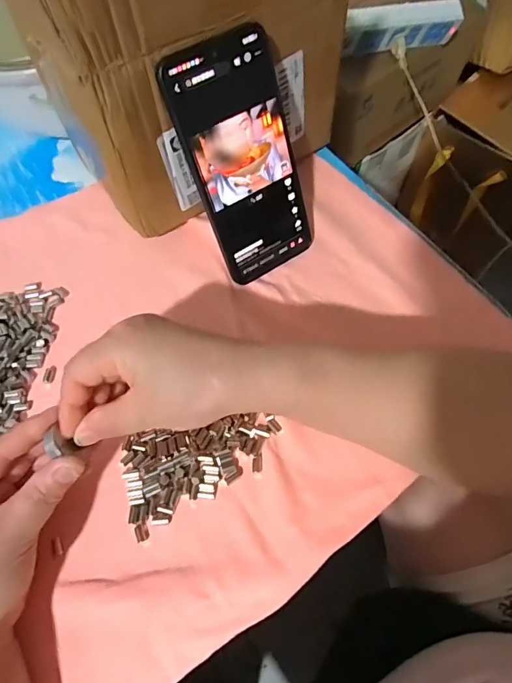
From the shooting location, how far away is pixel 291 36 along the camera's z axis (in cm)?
30.5

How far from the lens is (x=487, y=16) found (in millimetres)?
685

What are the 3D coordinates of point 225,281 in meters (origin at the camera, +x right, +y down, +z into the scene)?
(-0.026, -0.049, 0.360)

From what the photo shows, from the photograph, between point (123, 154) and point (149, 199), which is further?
point (149, 199)

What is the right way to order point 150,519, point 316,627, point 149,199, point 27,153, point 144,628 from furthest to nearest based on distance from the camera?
point 316,627 → point 27,153 → point 149,199 → point 150,519 → point 144,628

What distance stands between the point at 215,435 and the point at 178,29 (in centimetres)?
25.3

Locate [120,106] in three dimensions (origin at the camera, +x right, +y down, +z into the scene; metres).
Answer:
(-0.083, -0.143, 0.265)

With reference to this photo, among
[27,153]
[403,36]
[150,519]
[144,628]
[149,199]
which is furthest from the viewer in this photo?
[403,36]

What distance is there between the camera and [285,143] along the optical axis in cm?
31.6

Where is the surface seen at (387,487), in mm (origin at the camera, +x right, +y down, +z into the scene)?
(89, 98, 294)

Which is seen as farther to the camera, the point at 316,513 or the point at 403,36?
the point at 403,36

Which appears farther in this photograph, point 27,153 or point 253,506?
point 27,153

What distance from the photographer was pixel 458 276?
1.150 ft

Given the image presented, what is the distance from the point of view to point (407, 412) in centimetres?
23.7

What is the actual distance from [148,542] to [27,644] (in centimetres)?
8.4

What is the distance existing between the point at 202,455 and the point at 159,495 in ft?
0.124

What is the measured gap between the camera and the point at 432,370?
240 mm

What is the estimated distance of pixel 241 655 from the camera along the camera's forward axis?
2.220 feet

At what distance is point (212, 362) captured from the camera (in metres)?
0.228

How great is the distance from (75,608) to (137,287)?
23.3 centimetres

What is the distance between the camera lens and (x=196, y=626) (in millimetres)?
255

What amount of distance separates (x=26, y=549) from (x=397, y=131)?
687 mm

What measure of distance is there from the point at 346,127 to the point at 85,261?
387mm
